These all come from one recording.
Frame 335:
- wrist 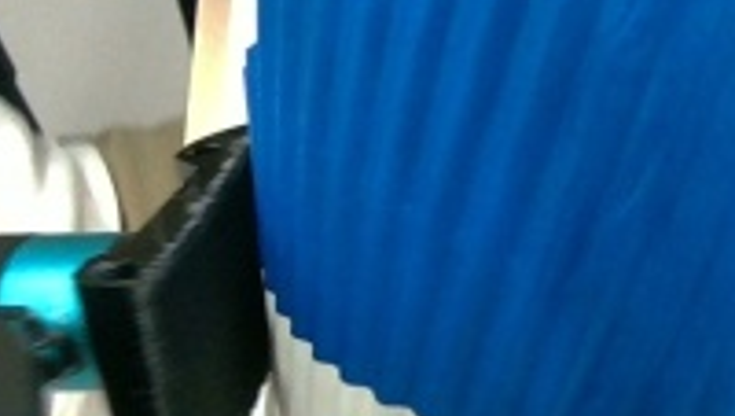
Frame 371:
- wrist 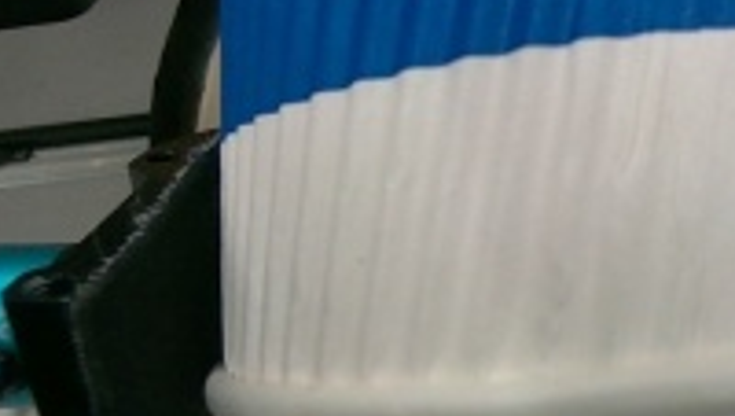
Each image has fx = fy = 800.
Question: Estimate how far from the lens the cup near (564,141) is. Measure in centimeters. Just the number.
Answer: 6.2

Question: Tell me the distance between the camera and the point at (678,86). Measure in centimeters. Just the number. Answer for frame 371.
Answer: 6.0

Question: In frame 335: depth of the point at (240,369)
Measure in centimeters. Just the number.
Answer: 9.6

